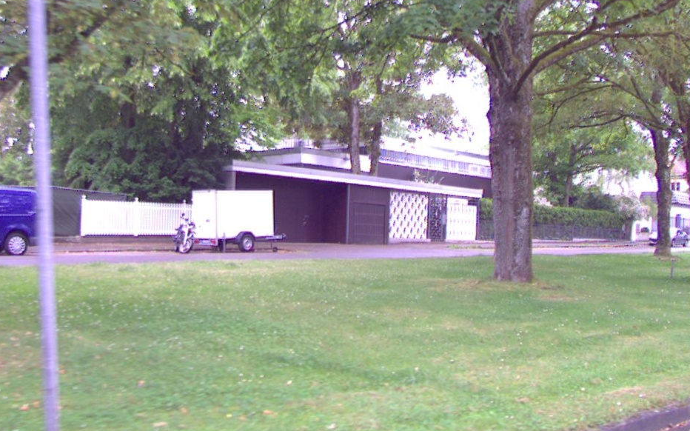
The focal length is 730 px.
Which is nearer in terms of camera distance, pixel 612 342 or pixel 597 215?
pixel 612 342

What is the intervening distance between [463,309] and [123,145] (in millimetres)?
21707

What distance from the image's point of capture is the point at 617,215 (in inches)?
2326

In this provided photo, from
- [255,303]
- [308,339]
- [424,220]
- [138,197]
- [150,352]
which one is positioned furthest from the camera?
[424,220]

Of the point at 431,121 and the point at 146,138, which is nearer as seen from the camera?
the point at 146,138

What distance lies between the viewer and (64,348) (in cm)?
702

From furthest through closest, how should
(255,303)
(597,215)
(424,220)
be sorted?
(597,215)
(424,220)
(255,303)

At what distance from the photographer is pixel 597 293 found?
1363 centimetres

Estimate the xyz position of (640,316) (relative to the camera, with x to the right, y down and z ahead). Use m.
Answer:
(4.36, 1.46, 11.31)

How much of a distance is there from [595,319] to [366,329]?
3492 mm

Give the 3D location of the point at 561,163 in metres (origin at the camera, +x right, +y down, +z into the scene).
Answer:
(16.32, -3.77, 57.58)

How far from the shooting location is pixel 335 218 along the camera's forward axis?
37.0m

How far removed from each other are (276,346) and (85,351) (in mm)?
1968

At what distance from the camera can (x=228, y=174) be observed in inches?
1220

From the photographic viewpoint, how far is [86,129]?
27.9m

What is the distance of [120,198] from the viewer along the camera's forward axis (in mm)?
26988

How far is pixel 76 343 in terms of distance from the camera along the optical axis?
7.21 metres

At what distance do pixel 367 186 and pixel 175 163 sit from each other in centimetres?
1177

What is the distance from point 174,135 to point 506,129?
1990cm

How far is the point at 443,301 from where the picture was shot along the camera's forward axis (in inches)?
465

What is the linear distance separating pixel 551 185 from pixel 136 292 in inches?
2006

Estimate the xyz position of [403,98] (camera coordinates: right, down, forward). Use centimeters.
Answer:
(307, -597, 3973)

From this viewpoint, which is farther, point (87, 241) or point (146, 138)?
point (146, 138)
